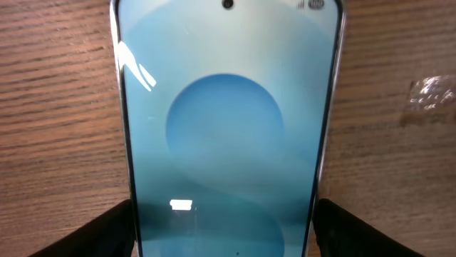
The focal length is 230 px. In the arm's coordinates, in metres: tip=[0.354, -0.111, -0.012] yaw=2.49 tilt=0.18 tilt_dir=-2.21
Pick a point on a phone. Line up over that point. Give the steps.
Phone: at (226, 63)
Going straight down, the gripper lands at: (226, 210)
Error right in the image ~ 0.000 m
Error up in the image ~ 0.058 m
Image right, in the arm's axes = (cos(yaw), sin(yaw)) = (cos(2.49), sin(2.49)) = (-0.795, 0.606)
Image up, in the arm's axes = (-sin(yaw), cos(yaw)) = (-0.606, -0.795)
Move = error right * image right + error up * image up = 0.000 * (-0.795, 0.606) + 0.058 * (-0.606, -0.795) = (-0.035, -0.046) m
Target = tip + move = (0.354, -0.111) + (-0.035, -0.046) = (0.319, -0.157) m
Length of the move = sqrt((-0.035)**2 + (-0.046)**2) = 0.058 m
Lined up already (within 0.02 m)? 0.058 >= 0.02, so no
